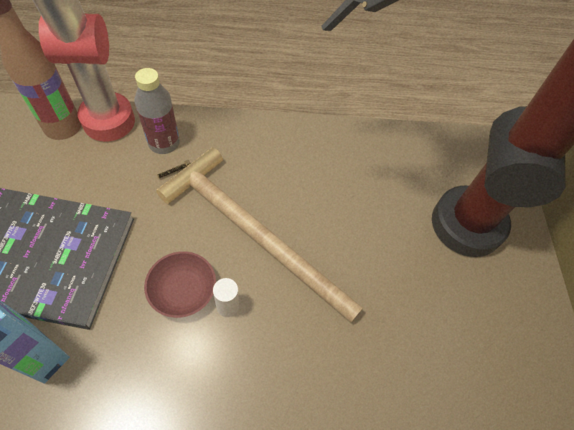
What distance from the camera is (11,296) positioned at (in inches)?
22.35

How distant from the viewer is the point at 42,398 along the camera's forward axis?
529 mm

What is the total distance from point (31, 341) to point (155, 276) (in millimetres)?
168

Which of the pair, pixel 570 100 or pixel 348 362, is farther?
pixel 348 362

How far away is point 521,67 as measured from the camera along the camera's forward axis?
2.164m

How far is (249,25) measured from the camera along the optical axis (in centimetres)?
218.2

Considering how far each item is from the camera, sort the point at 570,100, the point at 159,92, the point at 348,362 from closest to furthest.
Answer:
the point at 570,100, the point at 348,362, the point at 159,92

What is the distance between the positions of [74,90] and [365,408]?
6.026 feet

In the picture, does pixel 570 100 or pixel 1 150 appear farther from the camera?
pixel 1 150

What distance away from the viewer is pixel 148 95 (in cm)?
62.0

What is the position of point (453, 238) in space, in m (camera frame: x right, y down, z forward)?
(0.237, 0.033, 0.642)

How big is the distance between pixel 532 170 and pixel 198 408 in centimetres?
46.8

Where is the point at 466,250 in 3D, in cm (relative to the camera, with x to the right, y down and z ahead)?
(25.7, 5.1, 64.6)

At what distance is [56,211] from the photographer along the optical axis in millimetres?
632

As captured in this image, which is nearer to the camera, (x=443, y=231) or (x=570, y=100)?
(x=570, y=100)

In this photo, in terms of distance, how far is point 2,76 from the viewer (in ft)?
6.265

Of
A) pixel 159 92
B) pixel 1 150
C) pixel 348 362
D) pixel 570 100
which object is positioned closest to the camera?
pixel 570 100

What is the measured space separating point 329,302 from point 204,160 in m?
0.283

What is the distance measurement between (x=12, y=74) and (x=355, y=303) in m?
0.549

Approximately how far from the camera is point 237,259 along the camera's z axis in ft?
2.082

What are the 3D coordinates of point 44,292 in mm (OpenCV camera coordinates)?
(-308, 99, 573)

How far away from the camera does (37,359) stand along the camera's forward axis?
0.494 meters

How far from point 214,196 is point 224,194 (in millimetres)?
14
